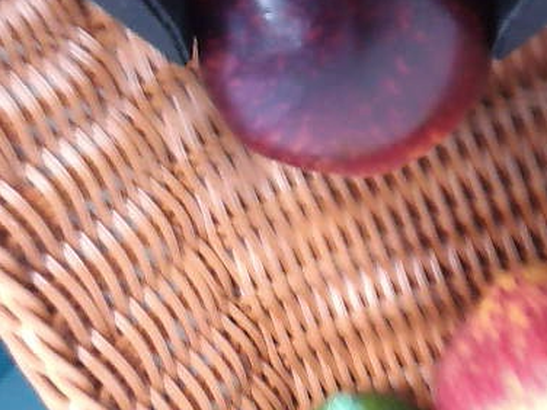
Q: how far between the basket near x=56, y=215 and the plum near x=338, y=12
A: Around 92 millimetres
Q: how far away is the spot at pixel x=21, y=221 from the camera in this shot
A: Around 156 millimetres
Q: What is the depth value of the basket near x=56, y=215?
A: Around 161 millimetres
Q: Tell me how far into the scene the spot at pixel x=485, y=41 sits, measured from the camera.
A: Around 110 millimetres
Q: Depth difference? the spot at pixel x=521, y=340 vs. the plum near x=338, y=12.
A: Around 41 millimetres
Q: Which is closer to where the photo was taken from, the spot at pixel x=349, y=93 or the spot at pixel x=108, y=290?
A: The spot at pixel x=349, y=93
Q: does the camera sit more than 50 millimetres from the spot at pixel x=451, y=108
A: Yes
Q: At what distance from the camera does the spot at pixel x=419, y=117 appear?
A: Around 111 millimetres
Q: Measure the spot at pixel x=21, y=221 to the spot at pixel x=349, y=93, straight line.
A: Around 88 millimetres
